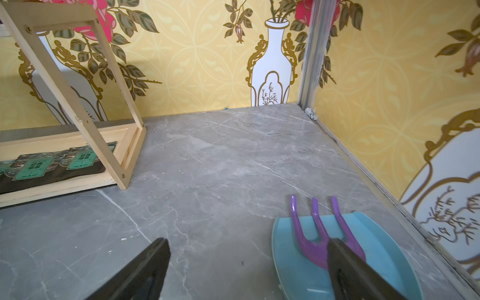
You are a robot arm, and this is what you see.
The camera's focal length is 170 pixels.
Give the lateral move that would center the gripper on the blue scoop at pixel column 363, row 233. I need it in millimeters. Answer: 149 millimeters to the right
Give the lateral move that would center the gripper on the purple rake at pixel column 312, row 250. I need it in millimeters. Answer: 77 millimeters to the right
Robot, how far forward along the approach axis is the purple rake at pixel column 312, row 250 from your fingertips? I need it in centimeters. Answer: 6.5 centimeters
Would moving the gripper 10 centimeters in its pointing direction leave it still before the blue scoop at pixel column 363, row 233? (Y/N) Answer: N
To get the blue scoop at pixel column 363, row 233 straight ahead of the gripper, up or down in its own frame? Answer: down
